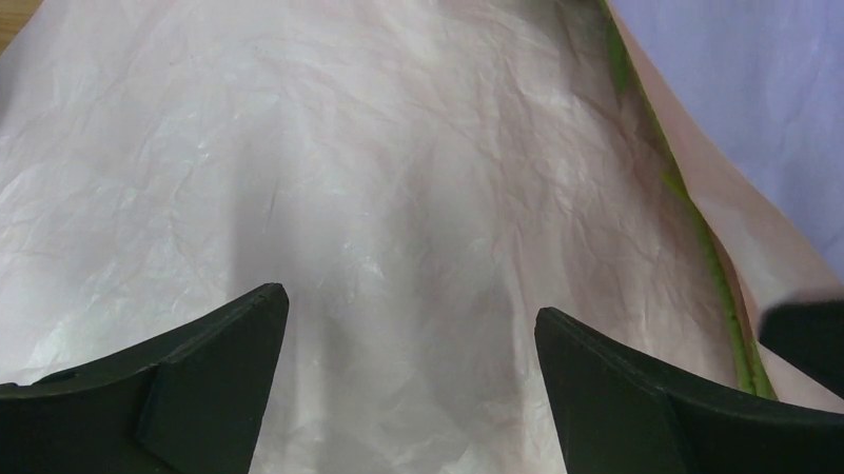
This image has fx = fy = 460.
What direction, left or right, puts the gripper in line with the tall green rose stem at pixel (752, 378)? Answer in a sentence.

The lateral correction needed for the tall green rose stem at pixel (752, 378) is to the right.

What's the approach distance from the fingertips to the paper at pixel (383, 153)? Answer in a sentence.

Along the gripper's pointing direction, the paper at pixel (383, 153) lies ahead of the fingertips by 0.059 m.

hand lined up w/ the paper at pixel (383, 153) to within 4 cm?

Yes.

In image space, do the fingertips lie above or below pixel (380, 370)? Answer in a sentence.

The fingertips appear above pixel (380, 370) in the photo.

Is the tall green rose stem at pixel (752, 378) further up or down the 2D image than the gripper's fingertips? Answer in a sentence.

The tall green rose stem at pixel (752, 378) is further down in the 2D image.

